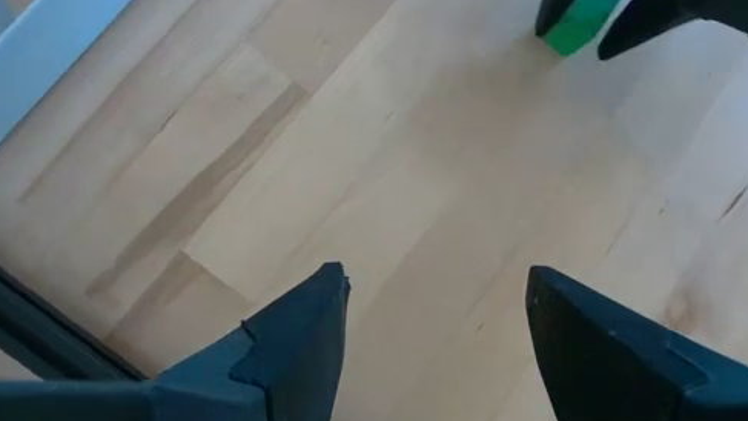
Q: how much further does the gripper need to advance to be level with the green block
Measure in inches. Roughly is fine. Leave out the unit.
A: 7
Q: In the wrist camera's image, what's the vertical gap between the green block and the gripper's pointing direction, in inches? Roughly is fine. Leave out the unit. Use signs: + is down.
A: -2
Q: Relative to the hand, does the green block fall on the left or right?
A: right
